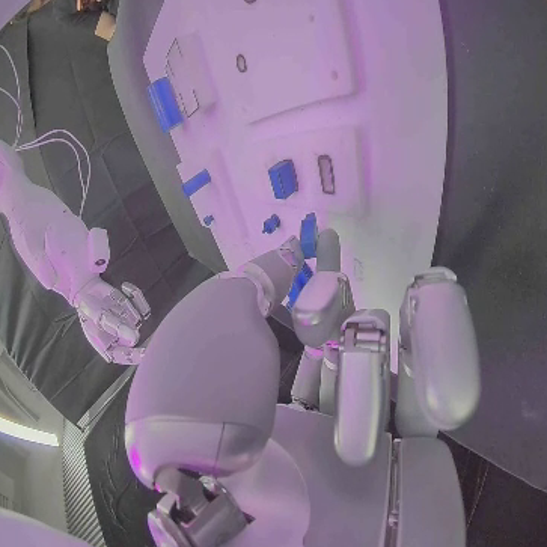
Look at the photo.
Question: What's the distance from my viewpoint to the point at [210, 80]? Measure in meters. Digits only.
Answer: 0.171

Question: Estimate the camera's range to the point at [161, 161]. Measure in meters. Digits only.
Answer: 0.440

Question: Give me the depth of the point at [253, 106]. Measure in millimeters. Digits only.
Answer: 149

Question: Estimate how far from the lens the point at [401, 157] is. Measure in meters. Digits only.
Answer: 0.098

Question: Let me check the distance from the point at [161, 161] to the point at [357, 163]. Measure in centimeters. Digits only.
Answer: 49.0

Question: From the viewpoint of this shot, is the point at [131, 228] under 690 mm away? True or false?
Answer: False

